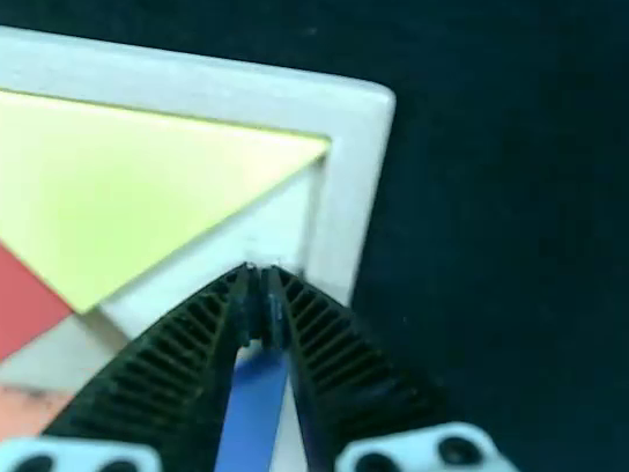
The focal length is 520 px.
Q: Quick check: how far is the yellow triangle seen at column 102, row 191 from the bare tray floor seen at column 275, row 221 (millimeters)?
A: 39 millimeters.
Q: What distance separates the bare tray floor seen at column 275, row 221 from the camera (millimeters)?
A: 120 millimeters.
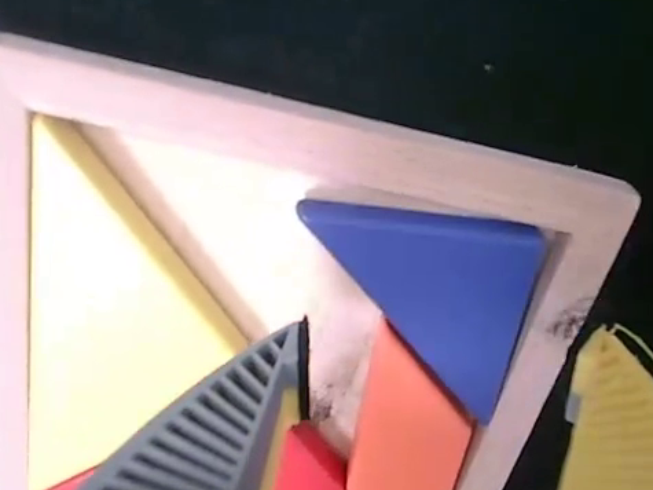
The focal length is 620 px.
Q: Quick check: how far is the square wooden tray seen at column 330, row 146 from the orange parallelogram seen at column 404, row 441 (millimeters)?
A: 79 millimeters.
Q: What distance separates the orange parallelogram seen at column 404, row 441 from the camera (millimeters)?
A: 158 millimeters.
